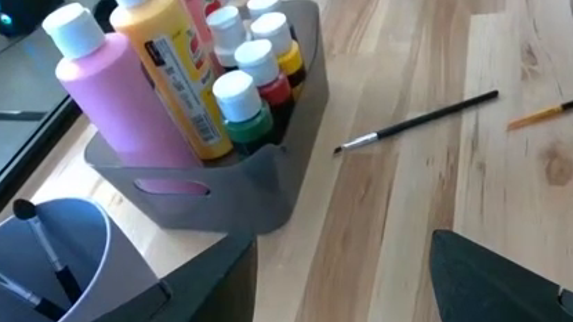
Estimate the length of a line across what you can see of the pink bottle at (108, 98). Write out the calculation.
True size ≈ 4.3 cm
Edges: (86, 113), (145, 77)
Apparent size = sqrt((145 - 86)^2 + (113 - 77)^2) = 69 px
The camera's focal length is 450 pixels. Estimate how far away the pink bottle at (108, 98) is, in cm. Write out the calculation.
Distance = focal length * true size / apparent size = 450 * 4.3 / 69 = 28.0 cm
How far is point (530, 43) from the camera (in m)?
0.396
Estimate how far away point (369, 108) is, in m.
0.392
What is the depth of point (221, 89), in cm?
28.0
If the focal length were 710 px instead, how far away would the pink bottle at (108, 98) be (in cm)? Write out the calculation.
Distance = focal length * true size / apparent size = 710 * 4.3 / 69 = 44.2 cm
